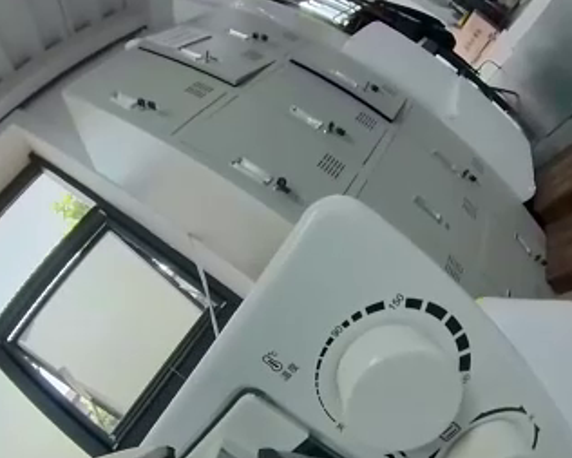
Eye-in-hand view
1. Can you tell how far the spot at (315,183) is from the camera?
Roughly 75.9 centimeters.
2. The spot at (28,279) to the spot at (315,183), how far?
Roughly 141.7 centimeters.
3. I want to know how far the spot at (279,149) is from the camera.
Roughly 78.4 centimeters.
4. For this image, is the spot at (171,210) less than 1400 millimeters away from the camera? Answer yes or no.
Yes.
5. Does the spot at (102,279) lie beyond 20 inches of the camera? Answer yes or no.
Yes.
